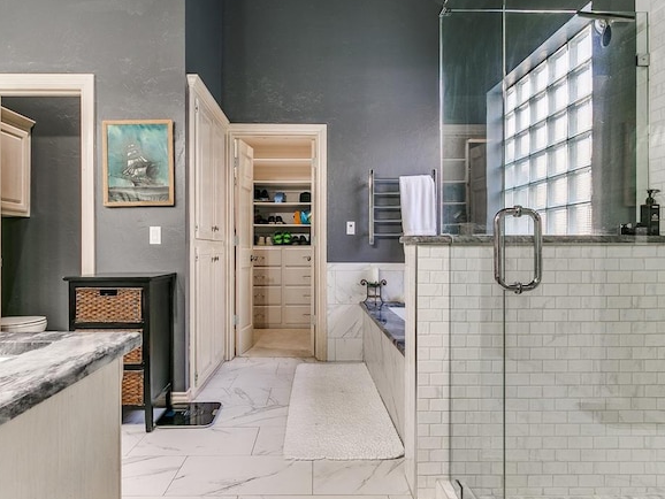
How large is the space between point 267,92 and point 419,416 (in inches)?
115

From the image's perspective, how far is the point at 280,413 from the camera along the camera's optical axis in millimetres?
2398

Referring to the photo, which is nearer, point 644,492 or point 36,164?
point 644,492

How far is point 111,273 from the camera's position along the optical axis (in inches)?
97.8

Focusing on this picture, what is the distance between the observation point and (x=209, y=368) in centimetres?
297

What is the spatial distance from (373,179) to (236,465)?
2433 mm

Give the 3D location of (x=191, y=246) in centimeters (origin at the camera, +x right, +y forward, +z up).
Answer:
(-91, 259, 2)

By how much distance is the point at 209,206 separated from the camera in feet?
9.87

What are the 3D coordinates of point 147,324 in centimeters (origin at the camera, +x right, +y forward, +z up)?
(-99, 216, -40)

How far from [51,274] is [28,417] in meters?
2.95

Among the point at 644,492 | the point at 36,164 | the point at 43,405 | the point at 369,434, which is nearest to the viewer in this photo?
the point at 43,405

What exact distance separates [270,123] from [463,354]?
2637 mm

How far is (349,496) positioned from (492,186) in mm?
1392

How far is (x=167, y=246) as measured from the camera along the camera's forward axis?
8.30 ft

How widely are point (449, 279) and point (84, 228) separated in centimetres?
223

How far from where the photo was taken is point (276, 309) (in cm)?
481

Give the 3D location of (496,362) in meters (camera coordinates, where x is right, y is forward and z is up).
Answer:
(0.61, 1.53, -0.42)

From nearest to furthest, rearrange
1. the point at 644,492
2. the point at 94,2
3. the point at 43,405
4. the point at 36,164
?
the point at 43,405
the point at 644,492
the point at 94,2
the point at 36,164

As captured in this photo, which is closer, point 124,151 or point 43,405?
point 43,405

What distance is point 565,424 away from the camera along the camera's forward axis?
5.08 ft

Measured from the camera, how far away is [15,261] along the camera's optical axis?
300 cm

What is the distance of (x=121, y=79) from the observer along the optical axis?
2.51m

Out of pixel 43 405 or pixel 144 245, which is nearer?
pixel 43 405
